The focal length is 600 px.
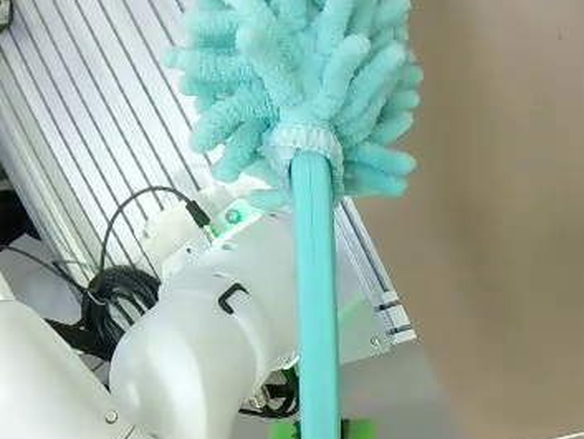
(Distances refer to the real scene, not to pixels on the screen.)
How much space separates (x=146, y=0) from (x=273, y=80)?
0.53m

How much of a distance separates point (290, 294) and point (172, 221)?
21.5 cm

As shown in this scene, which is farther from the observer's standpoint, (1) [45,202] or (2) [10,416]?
(1) [45,202]

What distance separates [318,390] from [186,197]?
54.6cm

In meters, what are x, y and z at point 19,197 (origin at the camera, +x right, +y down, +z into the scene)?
(-0.398, -0.038, 0.811)

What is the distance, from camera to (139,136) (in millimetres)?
668

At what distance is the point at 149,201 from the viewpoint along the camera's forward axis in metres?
0.69

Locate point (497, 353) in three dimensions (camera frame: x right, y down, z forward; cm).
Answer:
(15.7, 10.0, 42.9)

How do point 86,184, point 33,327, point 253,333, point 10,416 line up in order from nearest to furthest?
point 10,416, point 33,327, point 253,333, point 86,184

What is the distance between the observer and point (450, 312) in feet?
1.42

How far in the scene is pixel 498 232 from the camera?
40.0 centimetres

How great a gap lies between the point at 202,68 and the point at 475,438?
42.3cm

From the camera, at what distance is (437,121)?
1.288ft

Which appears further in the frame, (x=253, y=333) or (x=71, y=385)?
(x=253, y=333)

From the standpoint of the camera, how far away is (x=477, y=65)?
369 millimetres

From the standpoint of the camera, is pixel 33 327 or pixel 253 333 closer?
pixel 33 327

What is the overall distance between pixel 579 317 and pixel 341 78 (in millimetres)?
336

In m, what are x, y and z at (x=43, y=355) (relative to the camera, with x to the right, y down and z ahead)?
(-0.161, 0.085, 0.356)

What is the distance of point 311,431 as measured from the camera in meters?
0.13

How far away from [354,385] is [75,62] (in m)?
1.14

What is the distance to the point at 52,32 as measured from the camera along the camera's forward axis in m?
0.67

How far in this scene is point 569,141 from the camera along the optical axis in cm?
35.9

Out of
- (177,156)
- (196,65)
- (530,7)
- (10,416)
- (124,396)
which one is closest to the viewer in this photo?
(196,65)
